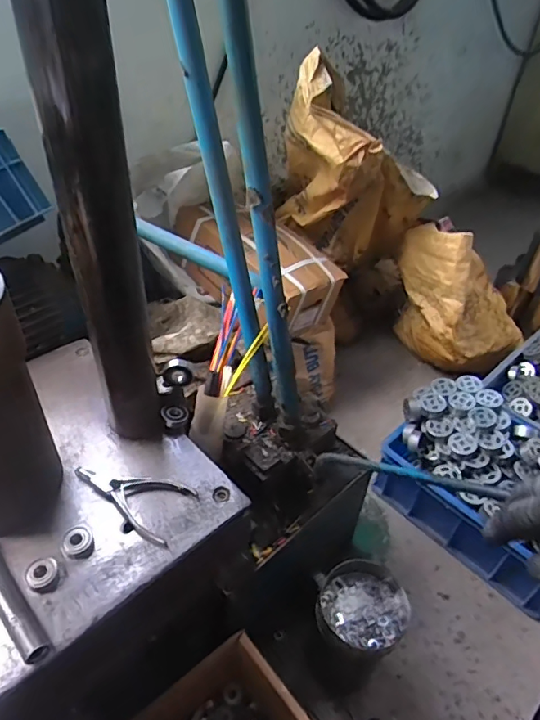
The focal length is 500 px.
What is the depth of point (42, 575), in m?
0.480
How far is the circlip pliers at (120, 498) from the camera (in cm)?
55.1
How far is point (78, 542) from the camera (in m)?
0.507
